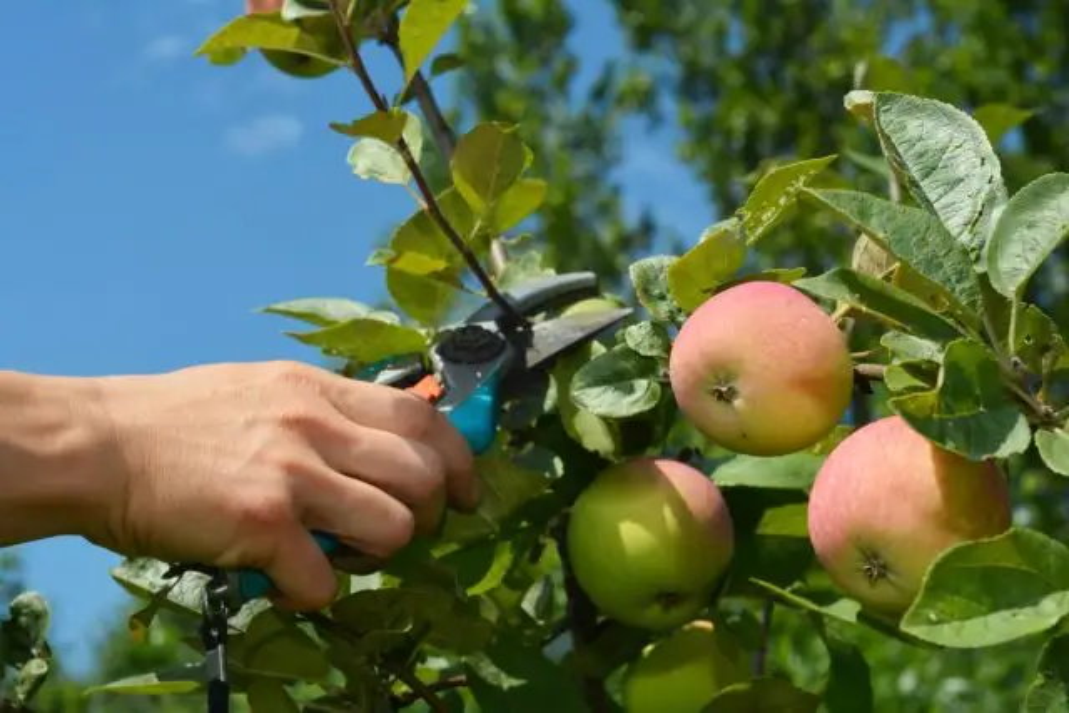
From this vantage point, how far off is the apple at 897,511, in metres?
0.802 m

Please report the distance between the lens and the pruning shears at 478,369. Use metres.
0.991 m

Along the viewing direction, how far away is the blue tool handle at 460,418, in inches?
38.2 in

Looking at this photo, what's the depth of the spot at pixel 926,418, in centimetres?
75.8 cm

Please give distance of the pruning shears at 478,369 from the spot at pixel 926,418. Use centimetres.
27.7 cm

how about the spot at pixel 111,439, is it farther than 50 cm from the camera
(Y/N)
Y

